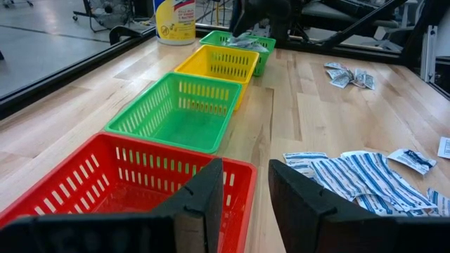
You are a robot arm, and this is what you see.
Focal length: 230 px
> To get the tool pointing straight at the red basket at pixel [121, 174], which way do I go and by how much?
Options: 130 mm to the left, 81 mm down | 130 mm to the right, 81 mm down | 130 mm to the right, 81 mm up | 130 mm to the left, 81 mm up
130 mm to the left, 81 mm down
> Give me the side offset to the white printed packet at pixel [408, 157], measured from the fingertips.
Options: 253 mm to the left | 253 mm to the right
253 mm to the right
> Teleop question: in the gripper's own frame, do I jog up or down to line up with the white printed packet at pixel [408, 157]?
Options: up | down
down
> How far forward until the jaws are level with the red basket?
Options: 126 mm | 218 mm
126 mm
